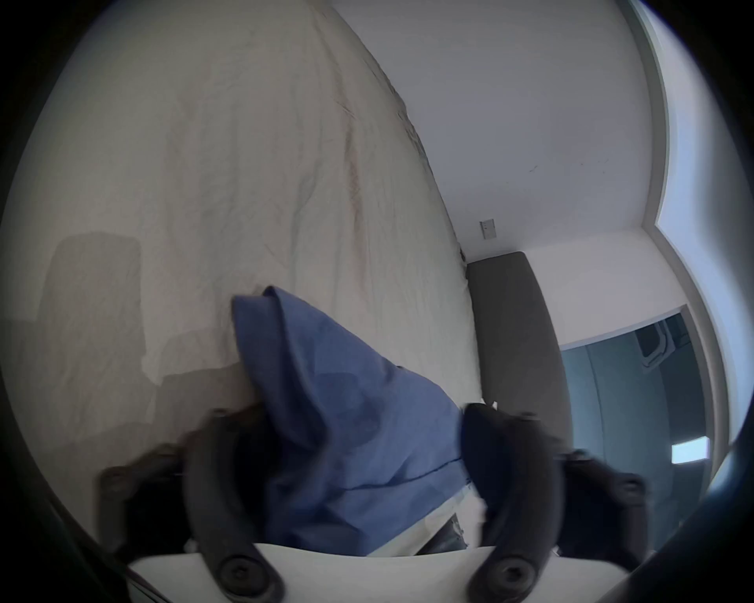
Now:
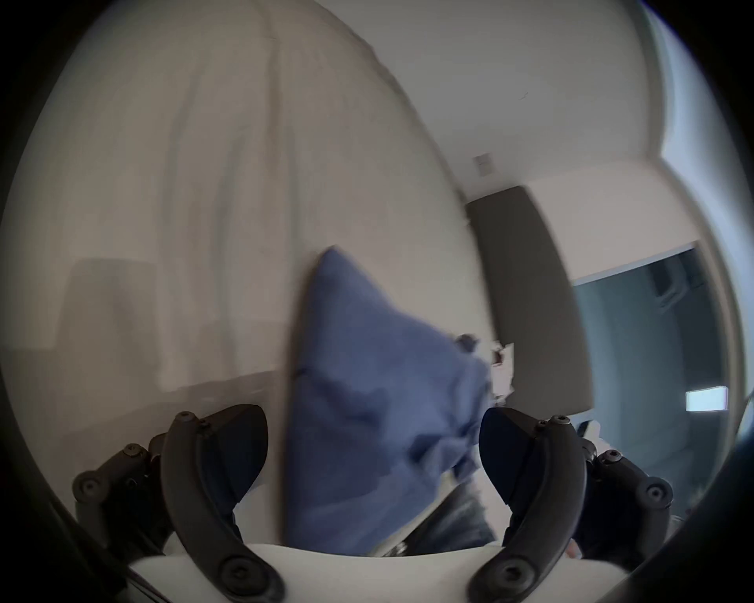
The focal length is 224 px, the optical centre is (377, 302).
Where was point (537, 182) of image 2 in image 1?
[533, 249]
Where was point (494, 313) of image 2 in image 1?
[482, 373]
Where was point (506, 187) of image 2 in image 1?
[505, 252]
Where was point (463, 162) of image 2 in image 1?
[468, 226]
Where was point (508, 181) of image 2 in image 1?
[508, 247]
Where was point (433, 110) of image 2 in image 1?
[446, 175]
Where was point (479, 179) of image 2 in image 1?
[481, 243]
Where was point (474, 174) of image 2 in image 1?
[477, 238]
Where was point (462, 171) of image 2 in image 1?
[465, 234]
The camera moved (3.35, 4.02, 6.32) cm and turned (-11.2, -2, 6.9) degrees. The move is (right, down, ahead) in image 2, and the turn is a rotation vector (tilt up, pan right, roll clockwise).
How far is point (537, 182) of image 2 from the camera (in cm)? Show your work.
Same point in image 1: (533, 249)
Lens distortion: too large to triangulate
Depth by eye ~ 121.6 cm
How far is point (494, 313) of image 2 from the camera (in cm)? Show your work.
Same point in image 1: (482, 373)
Lens distortion: too large to triangulate
Depth by eye ~ 109.0 cm
